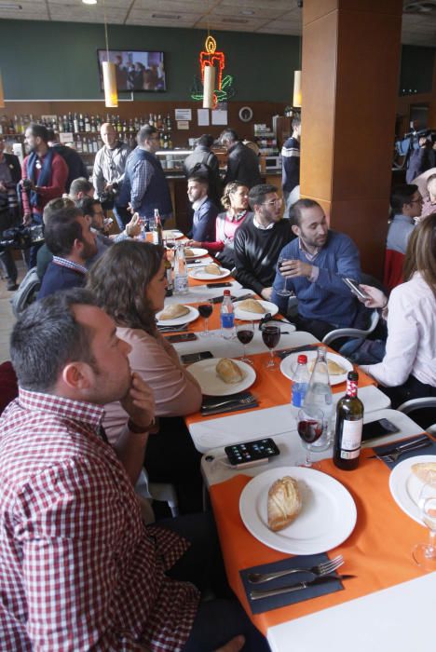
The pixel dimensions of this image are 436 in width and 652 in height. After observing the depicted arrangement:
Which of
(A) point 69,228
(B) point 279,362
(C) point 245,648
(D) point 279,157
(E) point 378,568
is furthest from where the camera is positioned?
(D) point 279,157

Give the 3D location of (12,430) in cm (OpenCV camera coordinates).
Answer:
(-44, 22, 100)

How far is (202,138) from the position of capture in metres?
5.97

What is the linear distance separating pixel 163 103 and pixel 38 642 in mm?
9063

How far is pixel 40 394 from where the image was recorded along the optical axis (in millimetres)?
1013

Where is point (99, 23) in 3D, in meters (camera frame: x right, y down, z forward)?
(-2.02, -5.13, 7.91)

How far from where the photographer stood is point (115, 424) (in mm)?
1618

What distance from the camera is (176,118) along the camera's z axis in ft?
28.7

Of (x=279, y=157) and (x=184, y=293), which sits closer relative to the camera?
(x=184, y=293)

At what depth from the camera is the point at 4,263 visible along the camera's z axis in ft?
18.3

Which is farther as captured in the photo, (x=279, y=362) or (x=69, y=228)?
(x=69, y=228)

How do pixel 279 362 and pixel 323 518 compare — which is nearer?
pixel 323 518

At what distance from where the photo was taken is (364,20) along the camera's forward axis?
11.6 feet

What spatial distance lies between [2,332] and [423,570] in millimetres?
4271

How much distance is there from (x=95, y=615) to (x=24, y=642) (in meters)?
0.21

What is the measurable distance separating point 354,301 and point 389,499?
6.07 feet

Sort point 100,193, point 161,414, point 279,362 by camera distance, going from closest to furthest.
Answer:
1. point 161,414
2. point 279,362
3. point 100,193

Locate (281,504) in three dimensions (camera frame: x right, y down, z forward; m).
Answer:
(0.16, 0.44, 1.15)

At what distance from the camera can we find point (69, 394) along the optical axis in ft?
3.41

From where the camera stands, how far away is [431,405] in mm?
1842

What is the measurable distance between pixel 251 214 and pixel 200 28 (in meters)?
6.47

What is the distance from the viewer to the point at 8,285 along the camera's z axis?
571 centimetres

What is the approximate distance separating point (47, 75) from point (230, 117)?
334 centimetres
